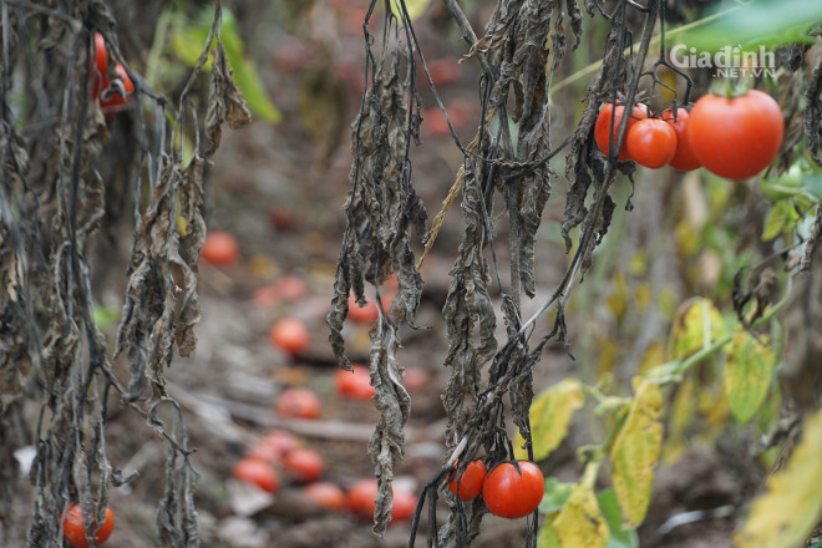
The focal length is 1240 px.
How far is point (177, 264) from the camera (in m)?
0.877
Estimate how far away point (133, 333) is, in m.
0.889
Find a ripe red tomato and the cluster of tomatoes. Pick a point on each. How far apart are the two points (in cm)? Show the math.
Ripe red tomato: pixel (736, 133), depth ≈ 71.2 cm
Cluster of tomatoes: pixel (699, 135), depth ≈ 73.0 cm
Offset across the image ≈ 1.7 cm
Depth offset = 73.0 - 71.2 = 1.8 cm
Total distance = √(offset across the image² + depth offset²) = √(1.7² + 1.8²) = 2.5 cm
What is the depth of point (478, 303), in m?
0.803
